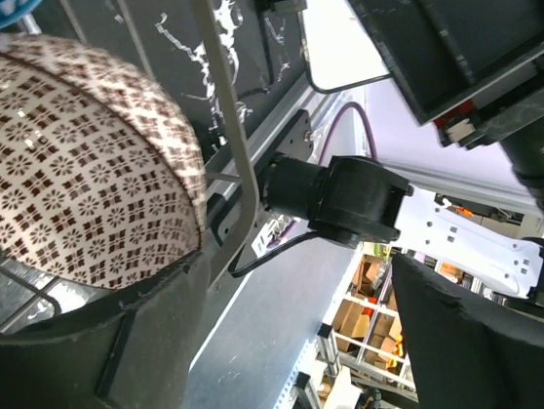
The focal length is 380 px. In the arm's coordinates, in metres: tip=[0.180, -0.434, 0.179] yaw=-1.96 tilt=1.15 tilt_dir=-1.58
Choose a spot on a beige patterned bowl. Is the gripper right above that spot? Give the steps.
Beige patterned bowl: at (77, 221)
Going straight down, the gripper lands at: (90, 191)
Error right in the picture: about -0.007 m
Error up in the picture: about -0.017 m
Picture right, in the arm's axes = (cos(yaw), sin(yaw)) = (cos(-1.96), sin(-1.96)) = (-0.379, -0.925)
Picture up, in the arm's axes = (-sin(yaw), cos(yaw)) = (0.925, -0.379)
Move = error right * picture right + error up * picture up = -0.007 * (-0.379, -0.925) + (-0.017) * (0.925, -0.379) = (-0.013, 0.013) m
New position = tip + move = (0.180, -0.434) + (-0.013, 0.013) = (0.167, -0.421) m
Distance to move = sqrt((-0.013)^2 + 0.013^2) = 0.018 m
Lined up (within 0.02 m)? 0.018 < 0.02, so yes
